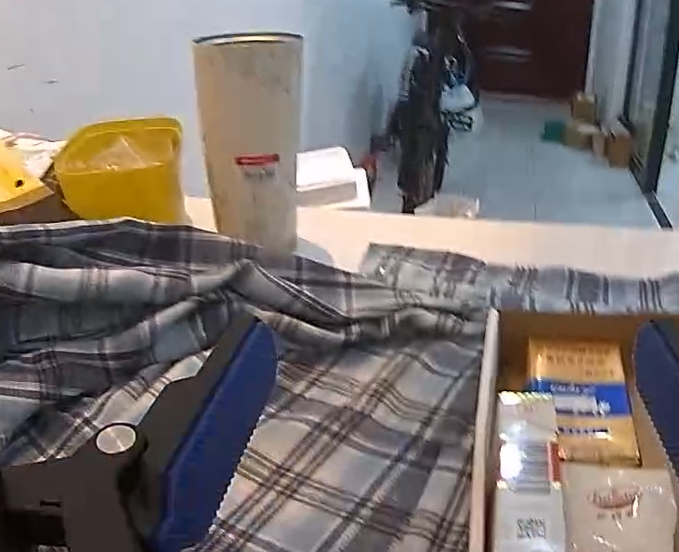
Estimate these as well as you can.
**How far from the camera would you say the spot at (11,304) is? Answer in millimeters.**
282 mm

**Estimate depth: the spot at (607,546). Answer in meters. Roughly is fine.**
0.18 m

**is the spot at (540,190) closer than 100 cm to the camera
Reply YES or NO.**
NO

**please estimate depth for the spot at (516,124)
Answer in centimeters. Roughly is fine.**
334 cm

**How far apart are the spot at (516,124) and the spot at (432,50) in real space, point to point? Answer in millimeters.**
1323 mm

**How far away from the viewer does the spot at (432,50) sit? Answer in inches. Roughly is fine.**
88 in

